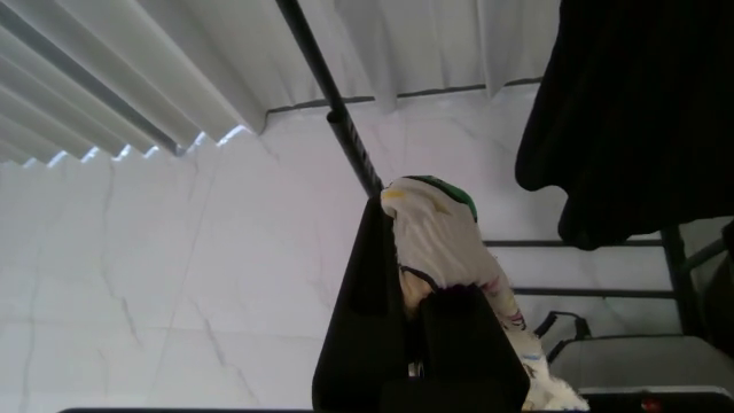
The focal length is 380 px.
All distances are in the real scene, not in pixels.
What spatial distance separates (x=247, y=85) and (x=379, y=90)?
1.685 feet

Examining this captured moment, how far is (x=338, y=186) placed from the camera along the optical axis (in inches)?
53.54

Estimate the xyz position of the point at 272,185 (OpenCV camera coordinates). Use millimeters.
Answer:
(-351, -88, 1437)

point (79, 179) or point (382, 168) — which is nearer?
point (382, 168)

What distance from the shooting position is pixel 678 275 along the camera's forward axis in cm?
95.6

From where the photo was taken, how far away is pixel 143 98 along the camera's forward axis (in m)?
1.40

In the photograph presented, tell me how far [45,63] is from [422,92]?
132.7 cm

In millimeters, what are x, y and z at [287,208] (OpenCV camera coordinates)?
(-281, 0, 1374)

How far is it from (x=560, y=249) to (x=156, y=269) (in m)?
1.39

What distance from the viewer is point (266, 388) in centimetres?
111.9

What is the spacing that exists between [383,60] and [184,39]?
646 millimetres

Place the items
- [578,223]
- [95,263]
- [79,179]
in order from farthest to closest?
[79,179] > [95,263] > [578,223]

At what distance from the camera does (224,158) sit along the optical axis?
61.25 inches

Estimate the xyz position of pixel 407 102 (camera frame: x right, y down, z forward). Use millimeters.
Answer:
(169, -407, 1441)

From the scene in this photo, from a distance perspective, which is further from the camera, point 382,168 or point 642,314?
point 382,168

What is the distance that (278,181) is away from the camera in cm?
143.6

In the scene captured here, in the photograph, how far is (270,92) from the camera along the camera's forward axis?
1505 millimetres

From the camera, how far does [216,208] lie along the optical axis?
1.46m

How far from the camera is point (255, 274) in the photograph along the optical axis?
50.83 inches

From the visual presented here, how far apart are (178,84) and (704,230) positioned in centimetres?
170.7

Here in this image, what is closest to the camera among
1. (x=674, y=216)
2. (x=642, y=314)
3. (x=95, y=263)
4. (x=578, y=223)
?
(x=674, y=216)

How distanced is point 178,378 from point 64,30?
1.15 m

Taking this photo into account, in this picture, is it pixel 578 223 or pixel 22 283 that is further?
pixel 22 283
